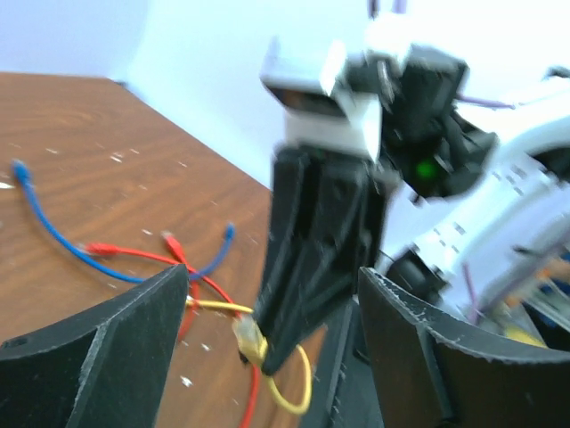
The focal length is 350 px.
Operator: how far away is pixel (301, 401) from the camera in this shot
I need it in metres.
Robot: 0.389 metres.
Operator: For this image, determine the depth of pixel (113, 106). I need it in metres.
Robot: 0.721 metres.
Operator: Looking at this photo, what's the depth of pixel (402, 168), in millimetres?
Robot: 291 millimetres.
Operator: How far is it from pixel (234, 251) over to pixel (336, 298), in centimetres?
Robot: 34.5 centimetres.
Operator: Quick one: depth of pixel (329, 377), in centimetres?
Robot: 43.8 centimetres.
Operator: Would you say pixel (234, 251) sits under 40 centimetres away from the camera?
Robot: No.
